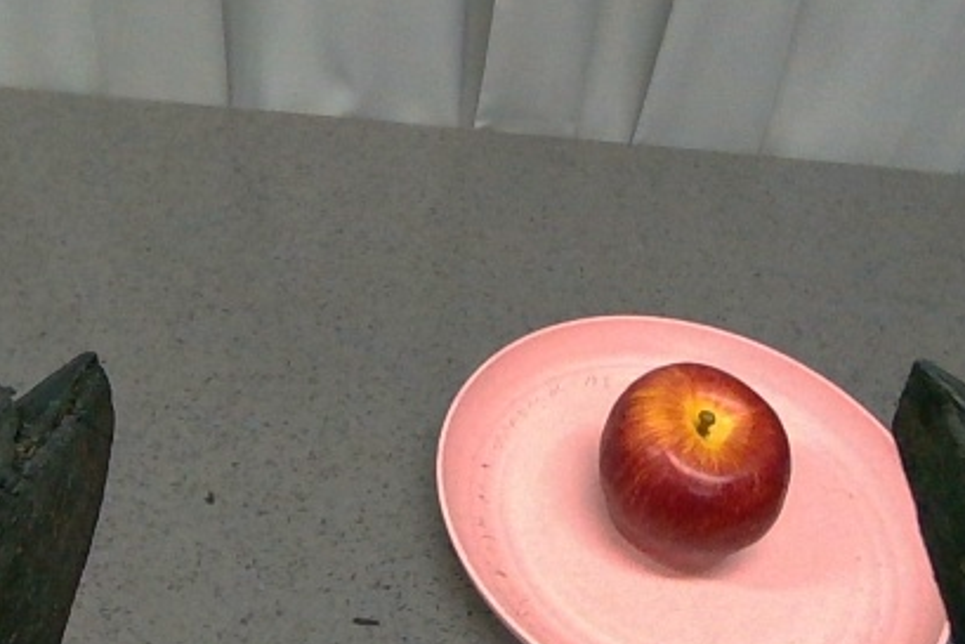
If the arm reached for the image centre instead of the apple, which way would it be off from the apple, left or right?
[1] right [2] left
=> [2] left
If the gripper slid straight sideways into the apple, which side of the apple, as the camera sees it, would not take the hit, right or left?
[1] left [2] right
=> [2] right
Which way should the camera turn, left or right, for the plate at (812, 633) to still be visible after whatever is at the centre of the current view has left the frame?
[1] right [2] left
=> [1] right
